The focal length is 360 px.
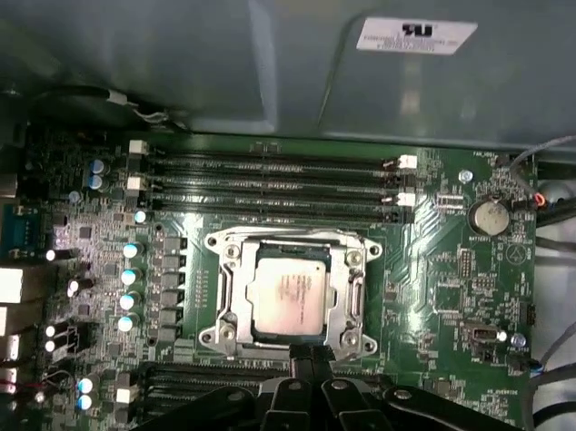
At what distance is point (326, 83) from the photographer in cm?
13.8

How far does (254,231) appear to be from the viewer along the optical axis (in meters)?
0.207

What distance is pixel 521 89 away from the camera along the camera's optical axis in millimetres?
135

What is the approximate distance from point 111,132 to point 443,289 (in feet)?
0.714

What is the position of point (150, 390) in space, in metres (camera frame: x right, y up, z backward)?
(-0.078, -0.099, -0.200)

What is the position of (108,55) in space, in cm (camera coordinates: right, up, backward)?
(-6.6, 5.9, -13.2)

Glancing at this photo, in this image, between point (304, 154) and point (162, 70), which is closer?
point (162, 70)

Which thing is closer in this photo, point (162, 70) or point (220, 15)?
point (220, 15)

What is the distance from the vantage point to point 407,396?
0.339ft

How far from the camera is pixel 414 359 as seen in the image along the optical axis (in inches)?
8.15

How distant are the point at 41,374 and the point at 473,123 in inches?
10.77

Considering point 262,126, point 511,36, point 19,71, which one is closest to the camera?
point 511,36

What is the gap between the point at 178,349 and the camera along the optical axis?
0.207 metres

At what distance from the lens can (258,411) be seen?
100 mm

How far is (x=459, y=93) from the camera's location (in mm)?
141

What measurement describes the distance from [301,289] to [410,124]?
0.105m

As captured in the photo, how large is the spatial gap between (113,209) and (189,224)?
0.046 m

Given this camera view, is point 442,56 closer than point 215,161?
Yes

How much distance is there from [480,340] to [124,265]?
206mm

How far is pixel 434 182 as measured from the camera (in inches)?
8.34

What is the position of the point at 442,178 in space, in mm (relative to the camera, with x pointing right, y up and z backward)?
(92, 22, -212)

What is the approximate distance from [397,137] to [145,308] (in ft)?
0.575

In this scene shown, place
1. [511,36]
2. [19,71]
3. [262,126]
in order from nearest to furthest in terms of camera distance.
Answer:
[511,36] → [19,71] → [262,126]
